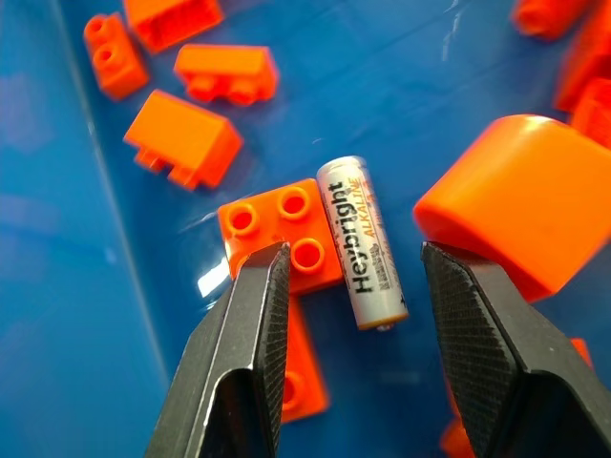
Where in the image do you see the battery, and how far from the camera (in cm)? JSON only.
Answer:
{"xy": [362, 244], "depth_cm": 10.7}

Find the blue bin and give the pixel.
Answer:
[57,314]

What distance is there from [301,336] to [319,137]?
0.068 metres

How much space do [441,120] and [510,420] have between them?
93 millimetres

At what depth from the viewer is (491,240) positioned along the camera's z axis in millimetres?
82

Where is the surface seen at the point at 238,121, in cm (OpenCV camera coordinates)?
(-2.4, -4.0, 14.0)

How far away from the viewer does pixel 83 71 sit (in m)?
0.158

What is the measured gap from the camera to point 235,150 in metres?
0.135

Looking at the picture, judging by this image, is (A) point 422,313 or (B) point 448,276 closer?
(B) point 448,276

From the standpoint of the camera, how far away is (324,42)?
14.3 centimetres

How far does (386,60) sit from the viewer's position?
0.445 feet

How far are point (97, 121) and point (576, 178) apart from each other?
161 millimetres

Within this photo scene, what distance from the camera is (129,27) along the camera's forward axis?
15.9cm

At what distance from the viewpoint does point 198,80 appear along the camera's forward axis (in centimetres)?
13.4

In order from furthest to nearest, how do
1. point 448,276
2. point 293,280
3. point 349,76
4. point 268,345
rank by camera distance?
point 349,76, point 293,280, point 448,276, point 268,345

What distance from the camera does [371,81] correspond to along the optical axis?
0.441 feet

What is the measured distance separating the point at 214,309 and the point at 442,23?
129 millimetres

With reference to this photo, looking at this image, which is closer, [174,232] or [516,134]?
[516,134]

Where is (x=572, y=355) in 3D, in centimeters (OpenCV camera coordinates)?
(4.4, 2.1, 6.0)
